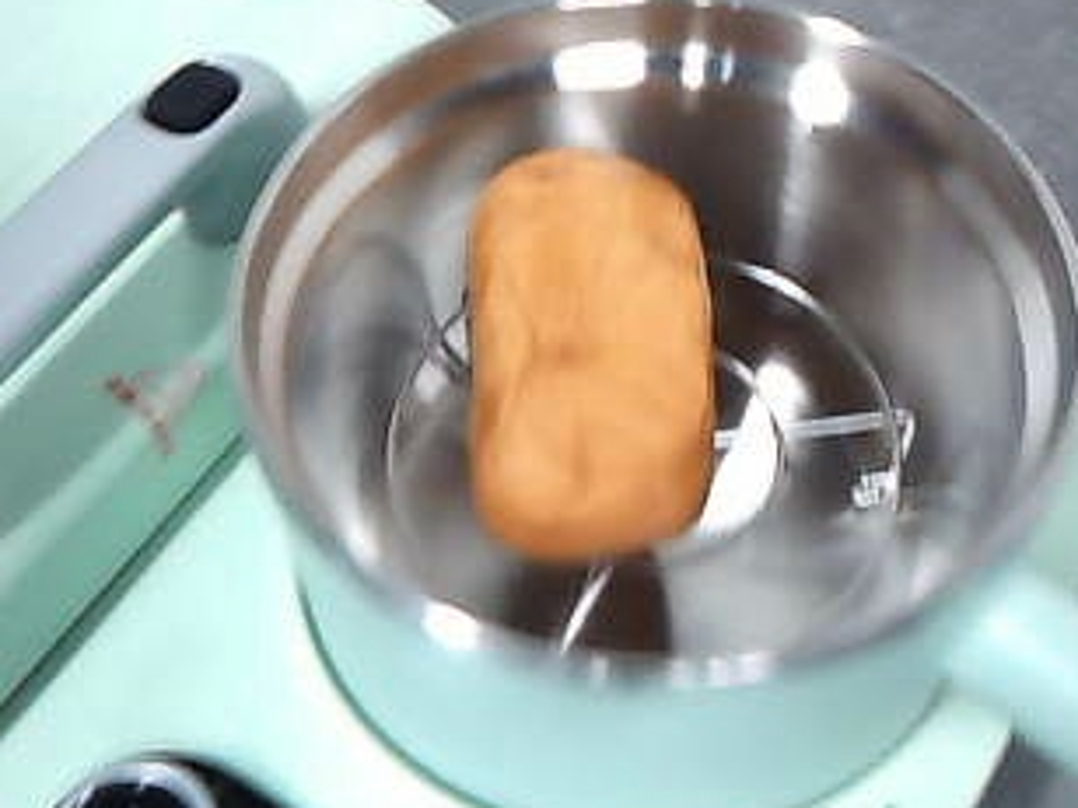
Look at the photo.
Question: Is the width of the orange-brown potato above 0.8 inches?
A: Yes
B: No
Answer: A

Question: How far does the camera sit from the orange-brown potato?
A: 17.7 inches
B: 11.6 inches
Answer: B

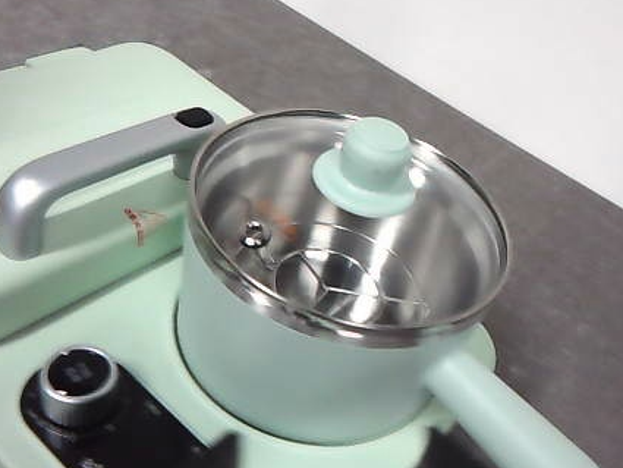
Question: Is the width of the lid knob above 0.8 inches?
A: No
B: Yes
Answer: B

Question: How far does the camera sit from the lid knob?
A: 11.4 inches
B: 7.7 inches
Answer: A

